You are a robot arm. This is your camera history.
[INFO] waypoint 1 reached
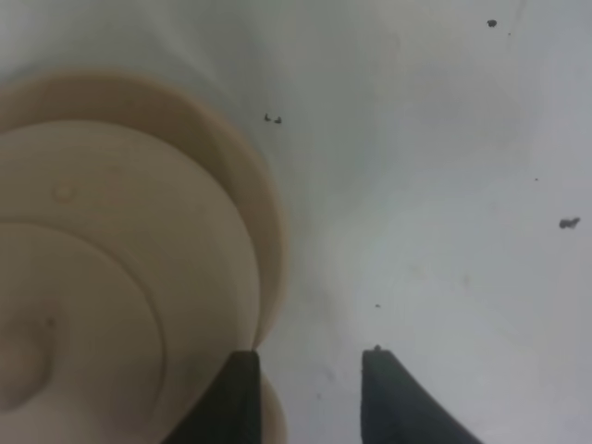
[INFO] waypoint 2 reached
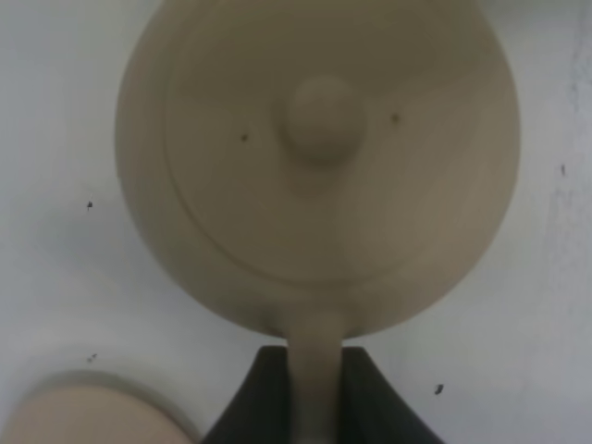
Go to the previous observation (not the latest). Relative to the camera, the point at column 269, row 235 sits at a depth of 169 mm.
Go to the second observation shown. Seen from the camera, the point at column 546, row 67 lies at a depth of 167 mm.
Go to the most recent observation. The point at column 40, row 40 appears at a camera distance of 197 mm.
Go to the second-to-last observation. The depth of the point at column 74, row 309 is 117 mm.
